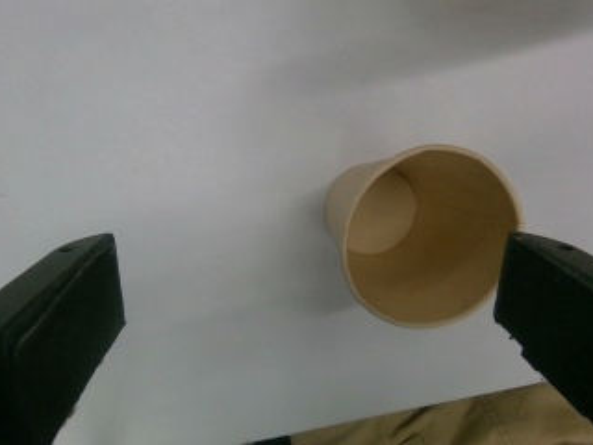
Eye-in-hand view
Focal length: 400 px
camera depth of the cup at (421, 230) (cm) = 23.1
distant one of the point at (315, 384), the point at (325, 41) = point at (315, 384)
which nearer the point at (95, 54) vs the point at (280, 386) = point at (95, 54)
the point at (10, 210) observed depth (cm) = 20.9
viewer distance to the point at (202, 49) (cm) = 20.6
